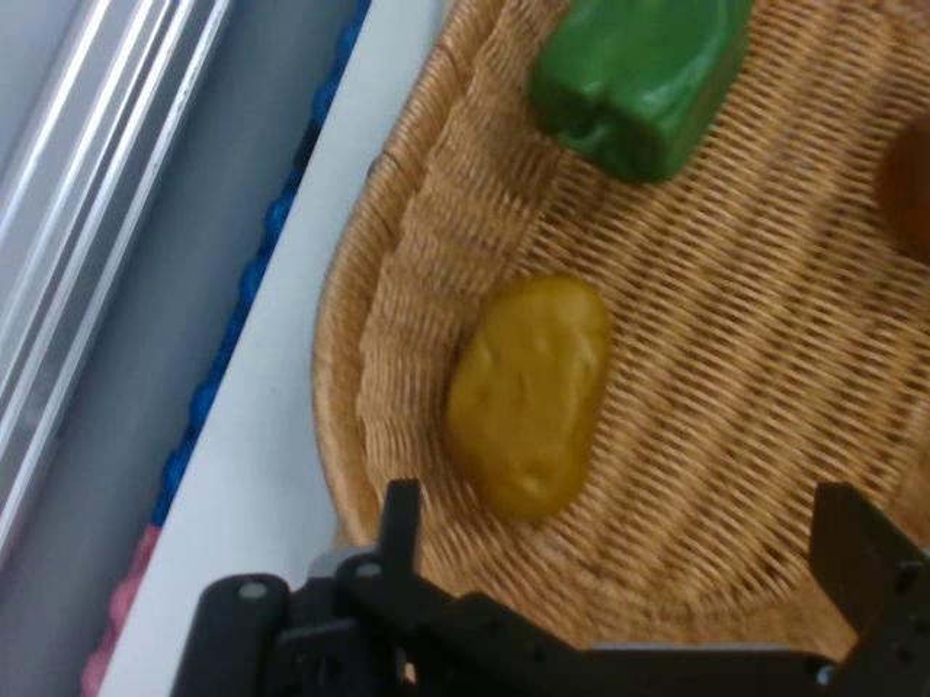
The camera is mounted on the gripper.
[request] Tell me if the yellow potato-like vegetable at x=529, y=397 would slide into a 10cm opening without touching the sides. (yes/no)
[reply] Yes
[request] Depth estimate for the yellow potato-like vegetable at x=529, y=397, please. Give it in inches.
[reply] 12.6in
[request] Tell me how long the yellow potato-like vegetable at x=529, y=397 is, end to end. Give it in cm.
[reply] 9.3cm
